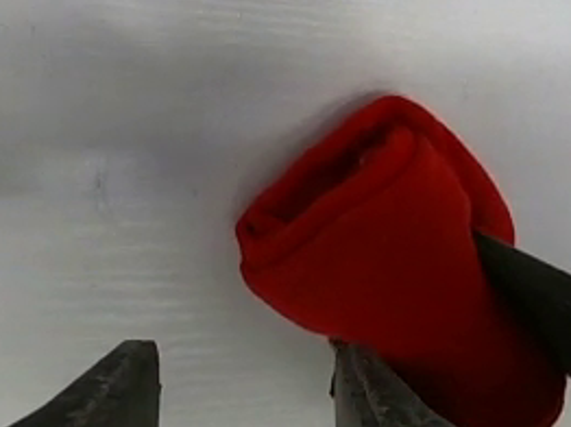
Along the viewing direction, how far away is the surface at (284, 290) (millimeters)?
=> 189 mm.
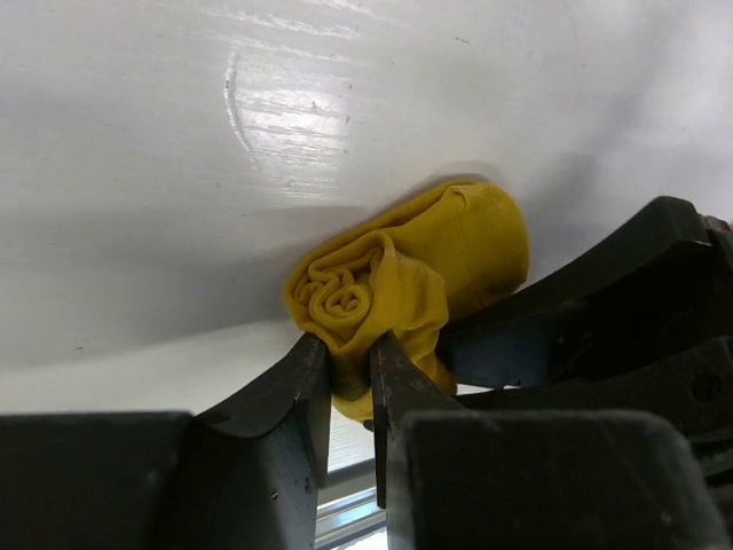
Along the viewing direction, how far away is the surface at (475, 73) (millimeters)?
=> 127 mm.
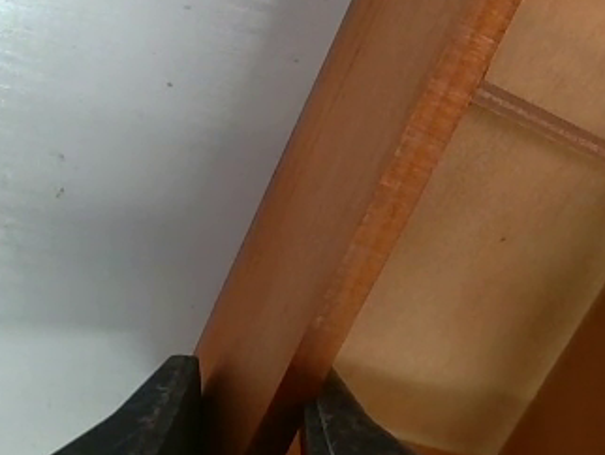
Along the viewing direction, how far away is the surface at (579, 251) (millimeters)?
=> 171 mm.
